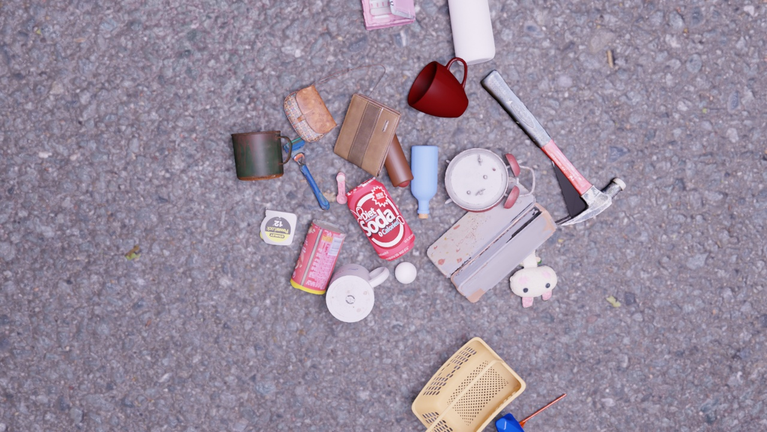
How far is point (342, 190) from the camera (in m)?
0.997
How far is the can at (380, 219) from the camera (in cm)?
98.8
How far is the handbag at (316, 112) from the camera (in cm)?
97.8
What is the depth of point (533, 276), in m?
1.002
